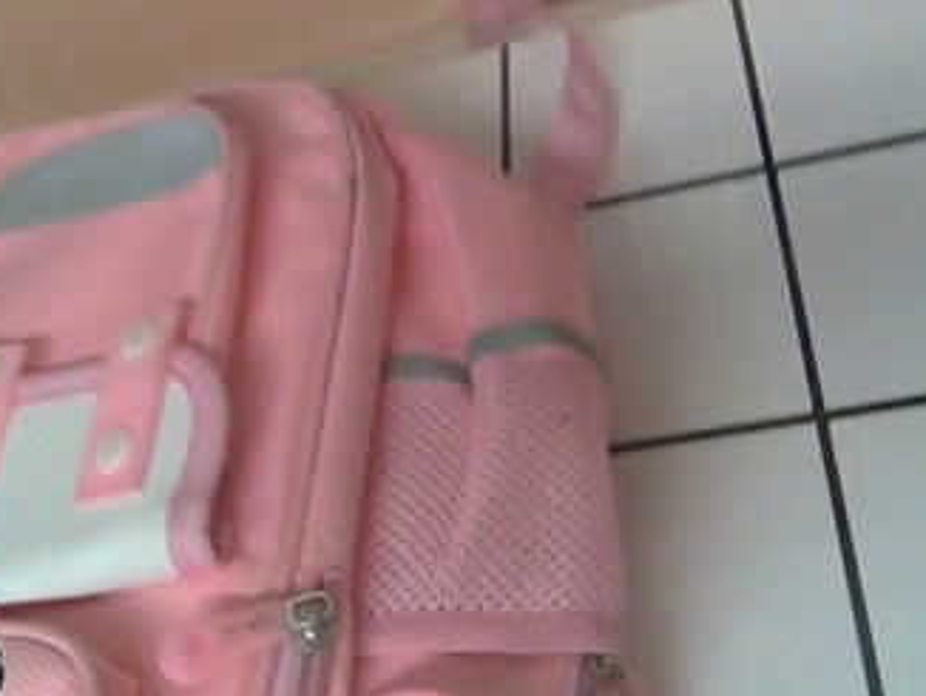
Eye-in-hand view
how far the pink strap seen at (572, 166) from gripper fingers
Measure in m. Something like 0.343 metres.
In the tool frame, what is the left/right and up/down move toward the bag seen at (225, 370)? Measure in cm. In gripper coordinates, pointing the fingers straight at the bag seen at (225, 370) calls for a shift of 7.8 centimetres to the left and 10.1 centimetres down.
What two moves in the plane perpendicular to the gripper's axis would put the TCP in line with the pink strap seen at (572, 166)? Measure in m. Go 0.023 metres to the right and 0.104 metres down.
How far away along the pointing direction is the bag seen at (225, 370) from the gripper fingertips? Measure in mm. 184 millimetres in the pointing direction.
